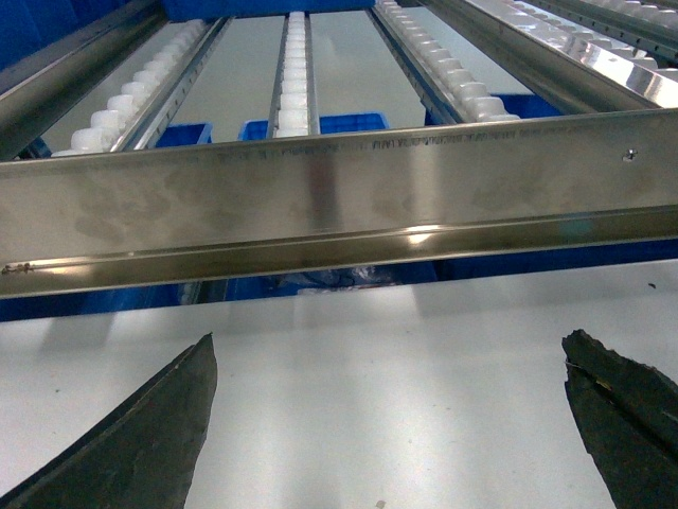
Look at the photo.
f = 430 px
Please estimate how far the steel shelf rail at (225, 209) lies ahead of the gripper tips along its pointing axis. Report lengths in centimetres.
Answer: Something like 15.2 cm.
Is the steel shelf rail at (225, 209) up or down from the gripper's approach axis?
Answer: Go down.
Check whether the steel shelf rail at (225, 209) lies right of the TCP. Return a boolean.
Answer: false
